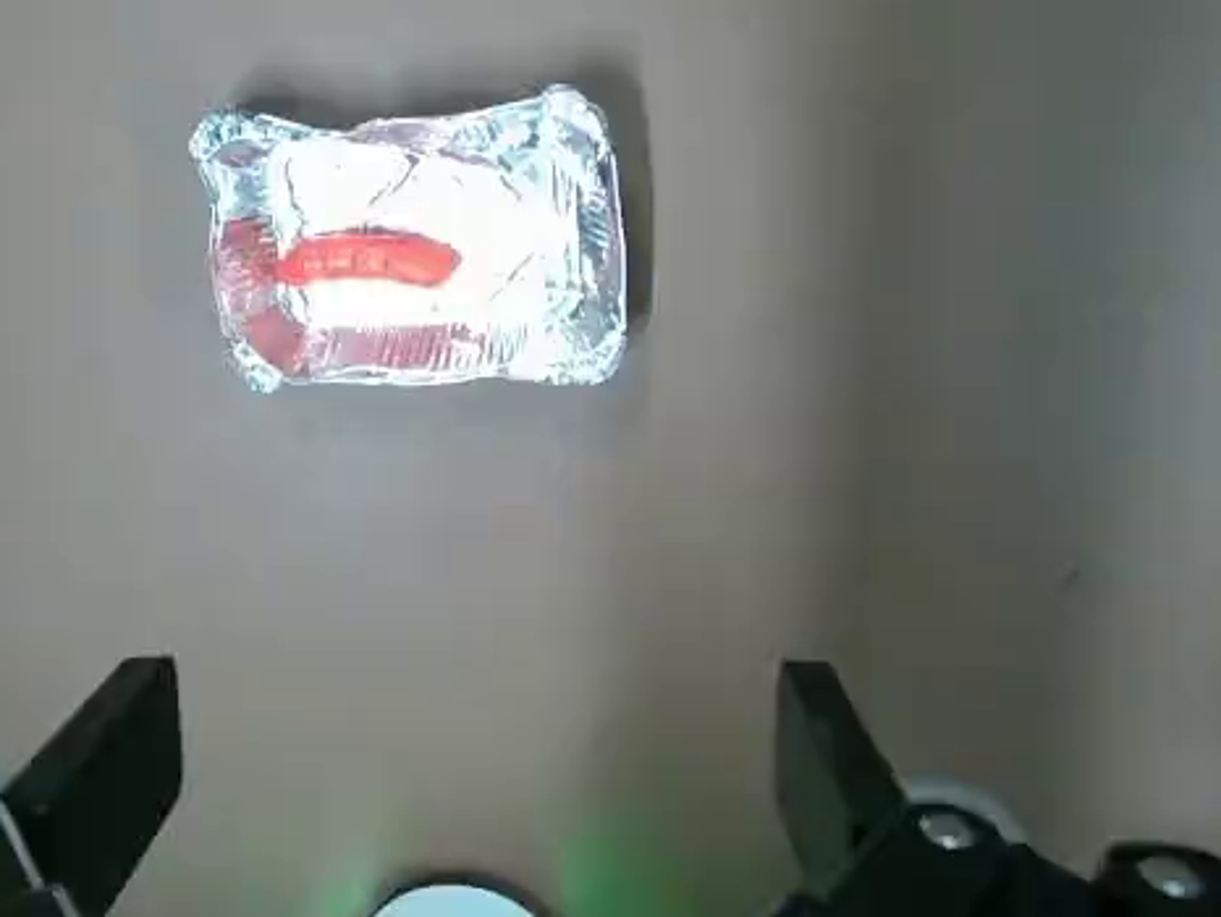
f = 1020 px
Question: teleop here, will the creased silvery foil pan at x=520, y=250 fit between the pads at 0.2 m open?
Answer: Yes.

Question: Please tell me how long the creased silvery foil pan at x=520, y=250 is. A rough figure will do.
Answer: Around 22 cm long.

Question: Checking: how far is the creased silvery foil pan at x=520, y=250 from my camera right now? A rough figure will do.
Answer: The camera is 57 cm from the creased silvery foil pan at x=520, y=250.

